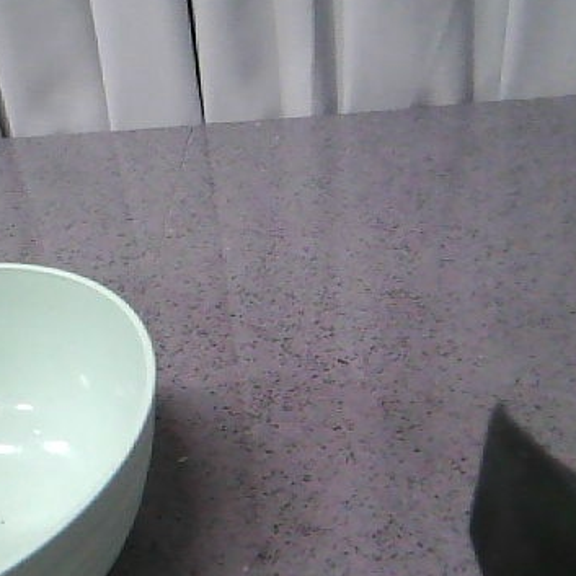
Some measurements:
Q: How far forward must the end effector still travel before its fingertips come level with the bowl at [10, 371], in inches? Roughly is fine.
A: Still 10 in.
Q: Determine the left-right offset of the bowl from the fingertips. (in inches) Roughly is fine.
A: 4 in left, roughly.
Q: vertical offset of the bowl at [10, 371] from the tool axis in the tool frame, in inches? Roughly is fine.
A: Move 4 in down.
